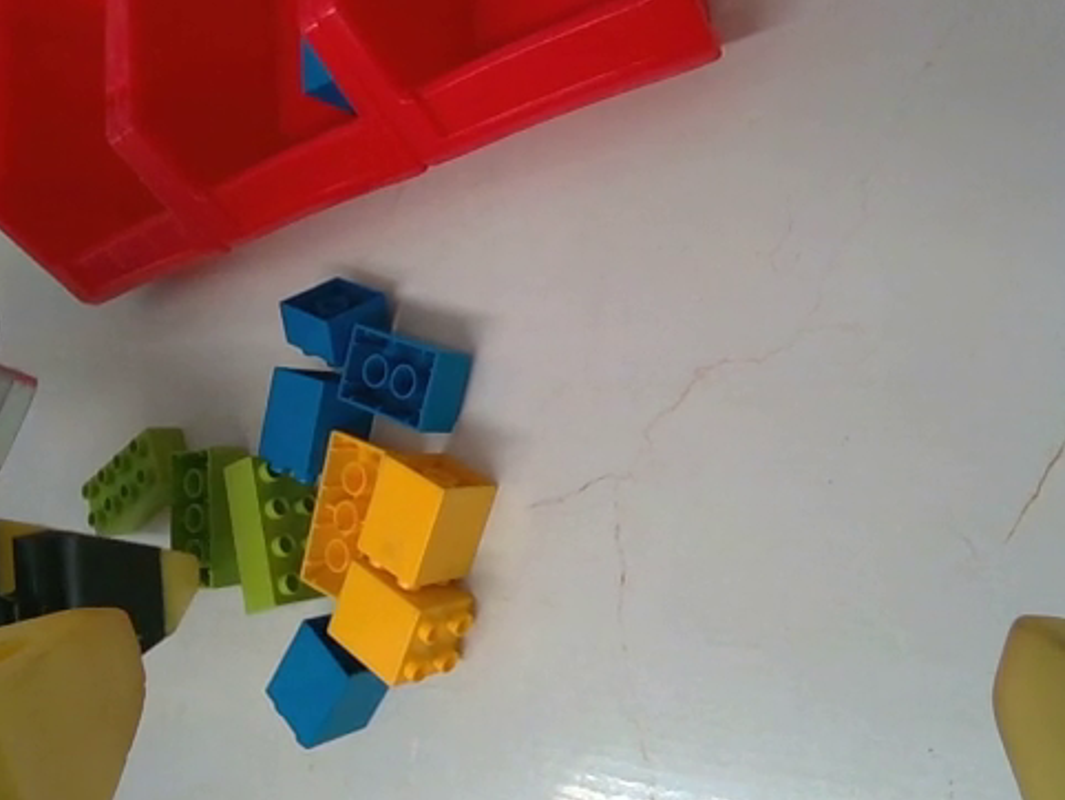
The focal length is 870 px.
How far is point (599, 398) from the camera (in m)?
0.310
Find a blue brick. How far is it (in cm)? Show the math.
Location: (319, 317)
Opposite edges: (297, 346), (369, 288)
Apparent span = √((369 − 297)² + (346 − 288)²) = 92 px
Real span ≈ 3.8 cm
Depth = focal length × real span ÷ apparent span = 870 × 3.8 ÷ 92 = 35.9 cm
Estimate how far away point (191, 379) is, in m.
0.446
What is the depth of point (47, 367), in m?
0.529
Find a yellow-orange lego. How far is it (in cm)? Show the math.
Location: (401, 633)
Opposite edges: (336, 605), (460, 646)
Apparent span = √((460 − 336)² + (646 − 605)²) = 131 px
Real span ≈ 4.9 cm
Depth = focal length × real span ÷ apparent span = 870 × 4.9 ÷ 131 = 32.5 cm
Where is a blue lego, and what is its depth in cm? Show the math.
Location: (323, 692)
Opposite edges: (287, 650), (357, 730)
Apparent span = √((357 − 287)² + (730 − 650)²) = 106 px
Real span ≈ 4.3 cm
Depth = focal length × real span ÷ apparent span = 870 × 4.3 ÷ 106 = 35.3 cm
